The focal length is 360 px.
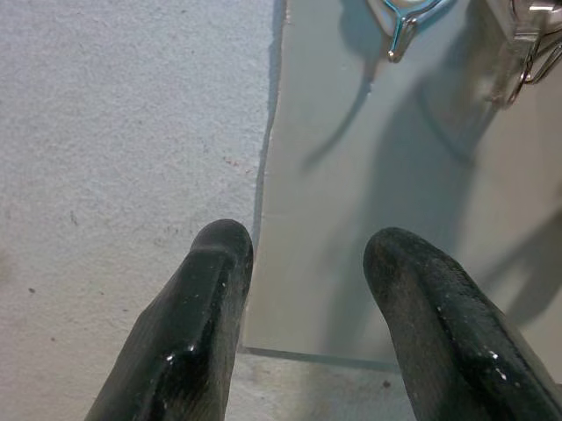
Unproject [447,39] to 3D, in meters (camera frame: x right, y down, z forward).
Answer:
(0.074, -0.078, 0.164)

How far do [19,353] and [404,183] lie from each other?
0.253 m

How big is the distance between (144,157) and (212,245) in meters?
0.122

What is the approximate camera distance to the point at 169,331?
60 mm

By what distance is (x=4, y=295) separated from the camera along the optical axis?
0.212 metres

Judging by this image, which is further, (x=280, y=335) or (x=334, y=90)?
(x=280, y=335)

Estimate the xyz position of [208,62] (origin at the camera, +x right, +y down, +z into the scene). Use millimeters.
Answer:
(-37, -71, 172)

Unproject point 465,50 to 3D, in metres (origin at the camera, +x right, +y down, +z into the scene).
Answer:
(0.083, -0.074, 0.165)

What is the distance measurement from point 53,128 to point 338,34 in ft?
0.492

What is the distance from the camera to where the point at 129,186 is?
0.190 m

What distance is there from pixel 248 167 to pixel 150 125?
53mm

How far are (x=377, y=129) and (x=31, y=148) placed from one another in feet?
0.586

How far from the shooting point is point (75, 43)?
0.171m

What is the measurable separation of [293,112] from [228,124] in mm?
33

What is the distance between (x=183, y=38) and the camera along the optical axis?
0.169 meters

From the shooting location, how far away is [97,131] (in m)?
0.182

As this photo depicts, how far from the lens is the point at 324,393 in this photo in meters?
0.225

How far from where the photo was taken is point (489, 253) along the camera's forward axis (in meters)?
0.194

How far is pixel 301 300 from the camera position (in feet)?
0.674

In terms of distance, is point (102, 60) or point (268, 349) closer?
point (102, 60)
